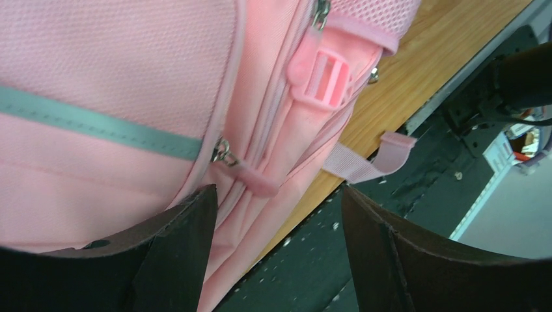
Is the strap at (345, 164) at a distance of less than 200 millimeters from the tips of the gripper fingers?

yep

Is the pink bag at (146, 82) at a distance of less than 30 millimeters from the tips of the gripper fingers?

nope

